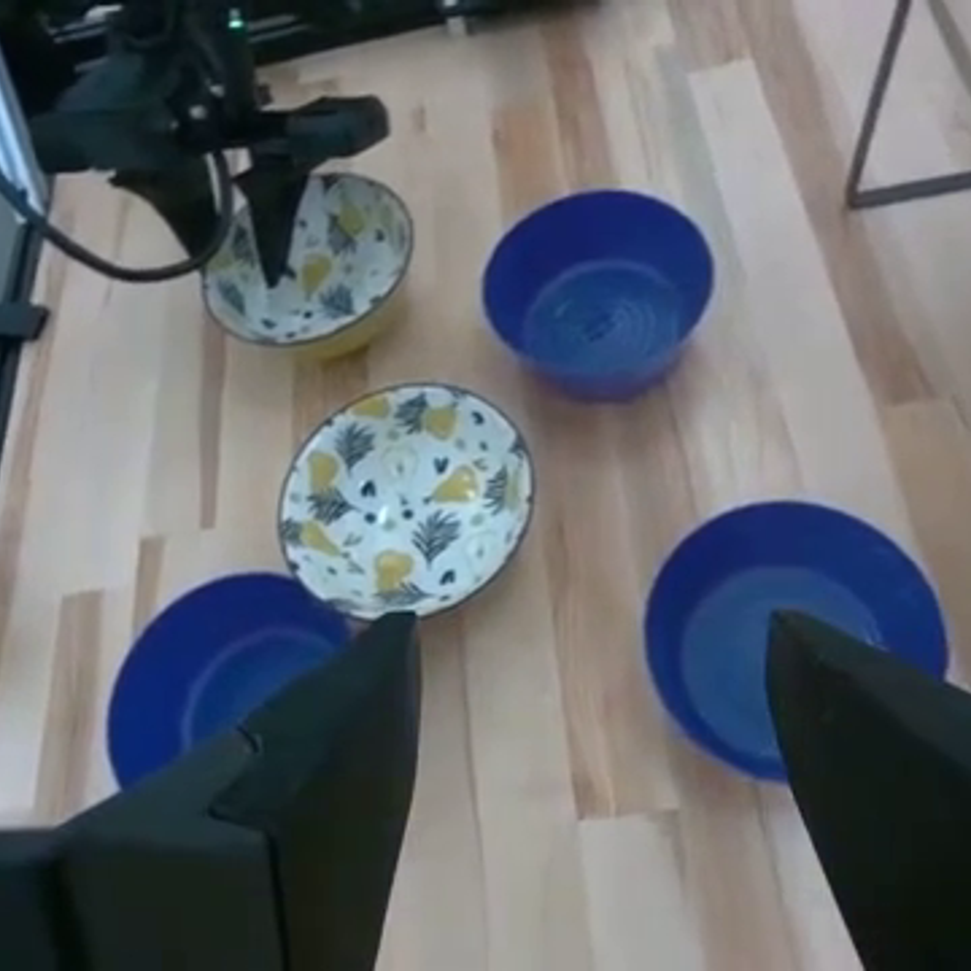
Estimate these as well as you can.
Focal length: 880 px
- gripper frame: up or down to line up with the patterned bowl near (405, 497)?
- Down
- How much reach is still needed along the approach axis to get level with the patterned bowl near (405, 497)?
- 12 in
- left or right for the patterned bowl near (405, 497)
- Left
